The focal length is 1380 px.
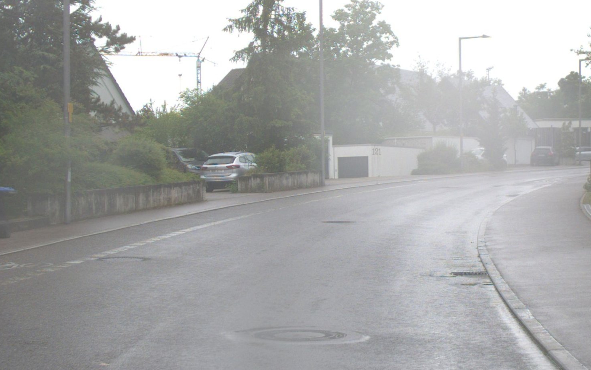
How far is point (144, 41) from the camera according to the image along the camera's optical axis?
38.1 m

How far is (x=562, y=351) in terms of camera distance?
11.5 metres

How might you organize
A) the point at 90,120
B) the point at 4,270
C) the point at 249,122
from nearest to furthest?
the point at 4,270 < the point at 90,120 < the point at 249,122

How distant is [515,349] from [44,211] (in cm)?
1879

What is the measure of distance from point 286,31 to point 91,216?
95.7 feet

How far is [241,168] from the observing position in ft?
172

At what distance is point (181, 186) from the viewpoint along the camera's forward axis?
3892cm

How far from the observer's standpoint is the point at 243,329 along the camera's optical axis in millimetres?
12907

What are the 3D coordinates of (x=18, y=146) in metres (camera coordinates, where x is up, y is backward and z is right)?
(0.79, -29.05, -5.84)

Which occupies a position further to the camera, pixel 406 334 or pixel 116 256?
pixel 116 256

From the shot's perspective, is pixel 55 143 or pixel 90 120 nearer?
pixel 55 143

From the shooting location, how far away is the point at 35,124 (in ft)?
98.6

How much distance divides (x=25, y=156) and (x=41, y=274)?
10.6 metres

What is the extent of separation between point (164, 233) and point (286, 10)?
31939mm

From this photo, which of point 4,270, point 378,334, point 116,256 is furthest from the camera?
point 116,256

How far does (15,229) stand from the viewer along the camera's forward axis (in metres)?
25.3

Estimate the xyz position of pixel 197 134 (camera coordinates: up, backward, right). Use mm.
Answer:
(2254, -61895, -4406)

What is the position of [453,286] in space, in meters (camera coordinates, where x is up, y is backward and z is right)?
(-1.32, -18.00, 2.07)

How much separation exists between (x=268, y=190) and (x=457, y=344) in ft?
124

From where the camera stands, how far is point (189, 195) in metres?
39.8

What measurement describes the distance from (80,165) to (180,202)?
893 cm

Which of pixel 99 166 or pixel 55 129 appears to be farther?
pixel 99 166

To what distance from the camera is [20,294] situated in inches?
639
